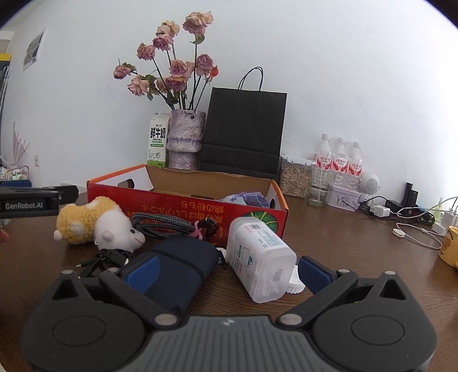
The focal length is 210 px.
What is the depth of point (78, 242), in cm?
24.3
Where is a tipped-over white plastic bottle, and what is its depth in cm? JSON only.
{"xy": [260, 263], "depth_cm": 19.1}
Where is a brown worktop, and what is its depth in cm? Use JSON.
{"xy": [343, 234], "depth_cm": 41.6}
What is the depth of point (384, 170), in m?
0.67
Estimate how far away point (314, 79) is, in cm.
64.1
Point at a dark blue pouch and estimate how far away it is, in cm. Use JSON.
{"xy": [183, 269], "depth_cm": 18.9}
